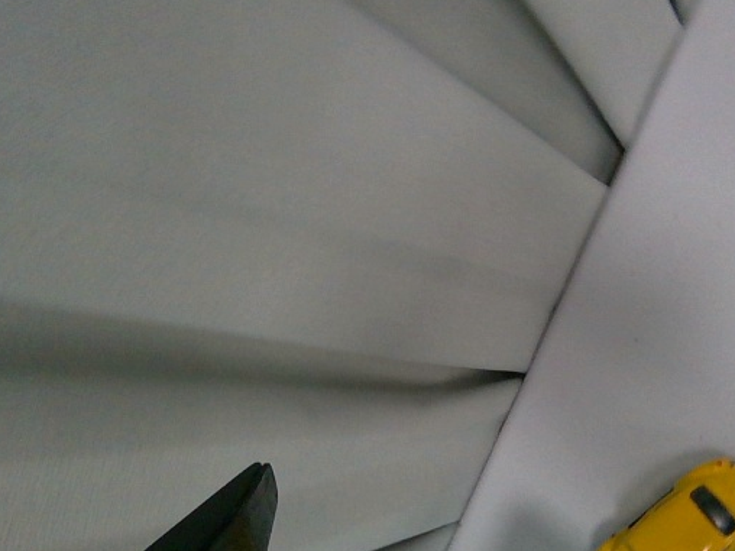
To hide the yellow beetle toy, which half of the photo should you cover, the left or right?

Right

Which way should the gripper drift, right or left, to bump into the yellow beetle toy?

Right

